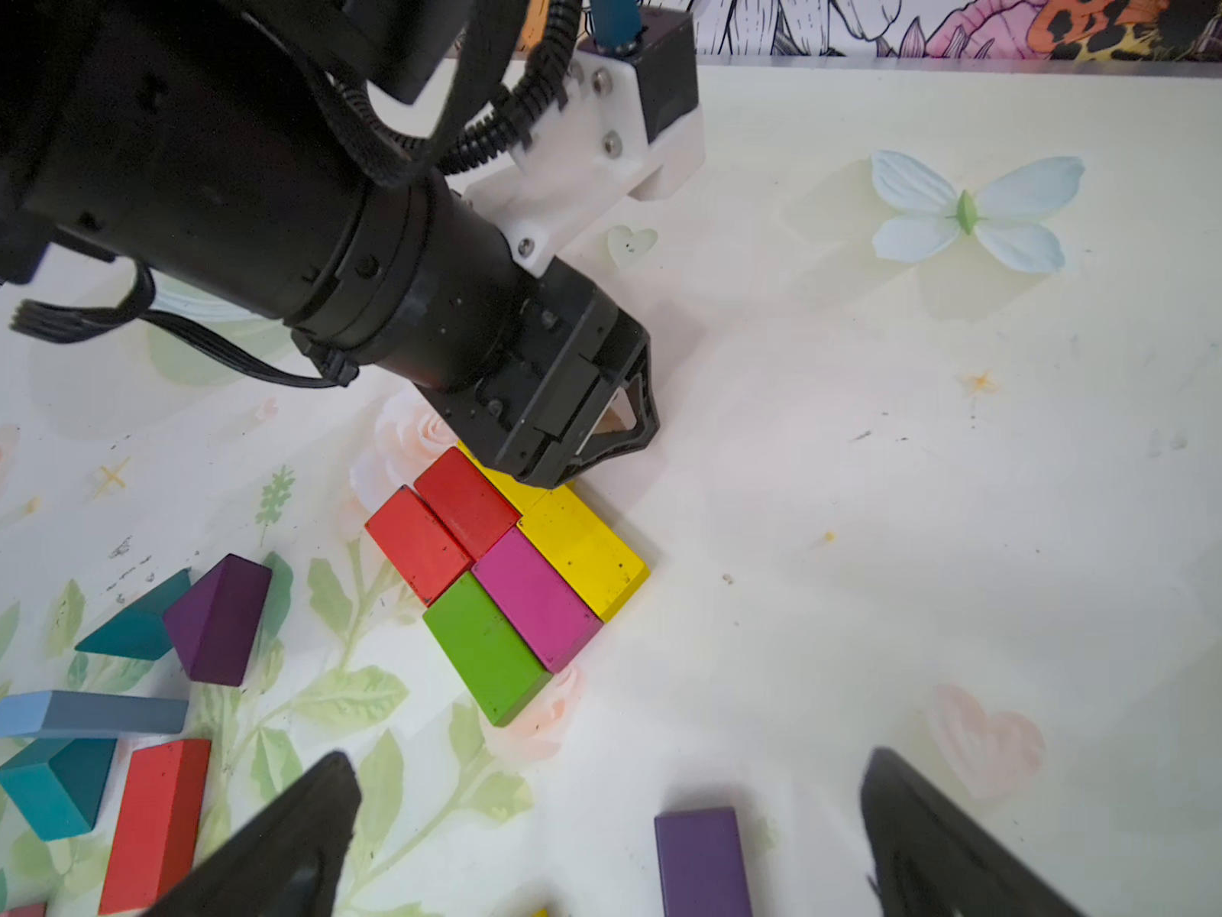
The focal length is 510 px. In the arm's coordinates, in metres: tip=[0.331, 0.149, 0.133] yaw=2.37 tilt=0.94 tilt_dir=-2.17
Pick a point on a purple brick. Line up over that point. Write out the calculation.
Purple brick: at (699, 856)
Going straight down, the gripper lands at: (681, 760)
Offset right in the image ~ 0.006 m
Offset up in the image ~ -0.028 m
Image right, in the arm's axes = (cos(yaw), sin(yaw)) = (cos(2.37), sin(2.37)) = (-0.717, 0.697)
Image up, in the arm's axes = (-sin(yaw), cos(yaw)) = (-0.697, -0.717)
Move = offset right * image right + offset up * image up = 0.006 * (-0.717, 0.697) + (-0.028) * (-0.697, -0.717) = (0.015, 0.024) m
New position = tip + move = (0.331, 0.149) + (0.015, 0.024) = (0.346, 0.173) m
Distance to move = sqrt(0.015**2 + 0.024**2) = 0.028 m
Lined up already (within 0.02 m)? 0.028 >= 0.02, so no
